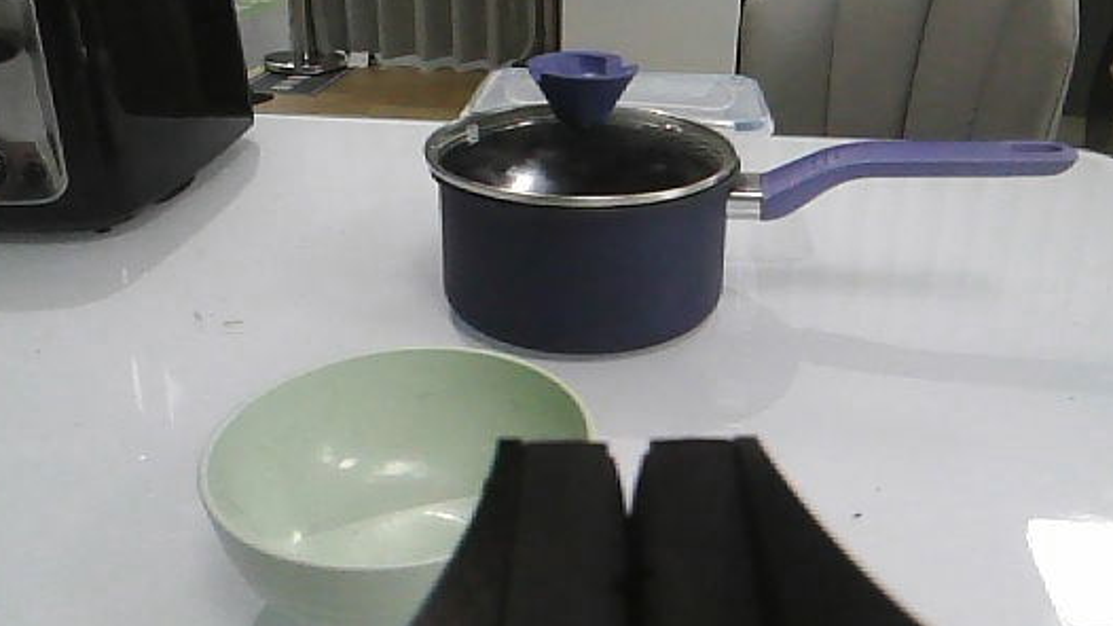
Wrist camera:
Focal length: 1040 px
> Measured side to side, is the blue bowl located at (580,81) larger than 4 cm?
Yes
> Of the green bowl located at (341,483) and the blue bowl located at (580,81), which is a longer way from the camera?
The blue bowl
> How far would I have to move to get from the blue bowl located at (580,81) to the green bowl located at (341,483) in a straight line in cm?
23.5 cm
